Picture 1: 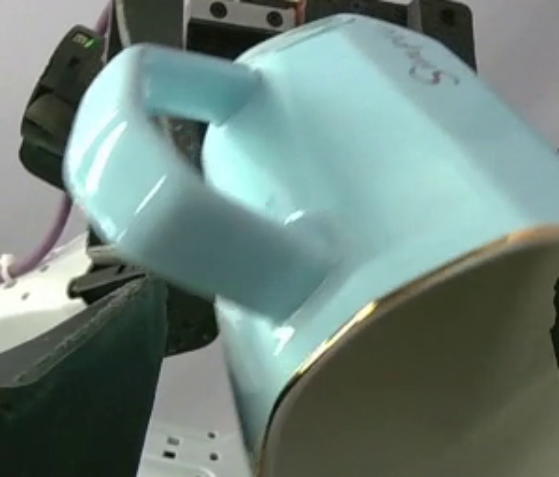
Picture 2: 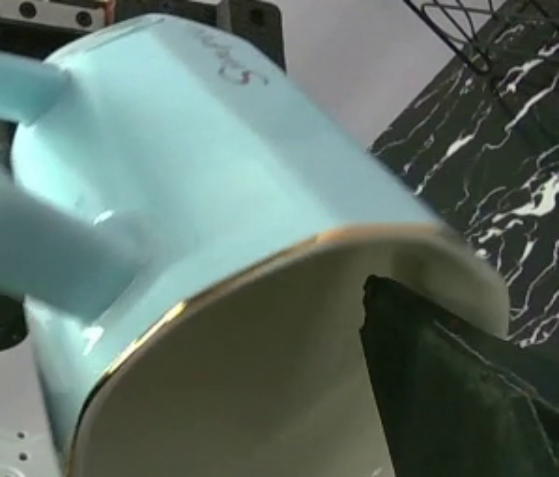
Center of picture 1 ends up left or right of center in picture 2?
Left.

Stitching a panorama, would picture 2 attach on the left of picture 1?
No.

